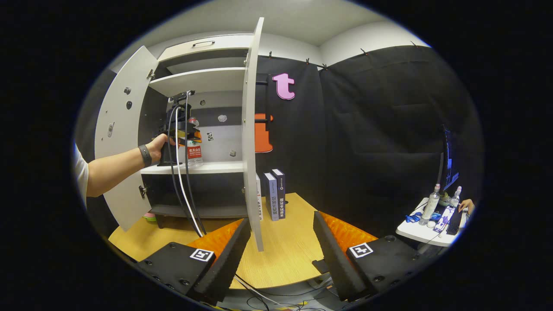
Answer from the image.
Prompt: Is the camera closer to the surface at (322, 147) than to the surface at (290, 205)?
Response: nope

Prompt: At what distance from the camera does the surface at (278, 261) appear, in centimetres? Use a full sentence.
Response: The surface at (278, 261) is at a depth of 42.9 centimeters.

Prompt: The surface at (353, 119) is further than the surface at (252, 176) by how much, in centimetres? Use a full sentence.
Response: How much farther the surface at (353, 119) is than the surface at (252, 176) from the camera: 67.0 centimeters.

Prompt: Quick check: how far is the surface at (374, 151) from the surface at (290, 205), in centimetres? Use a full sentence.
Response: distance from the surface at (374, 151) to the surface at (290, 205) is roughly 77.1 centimeters

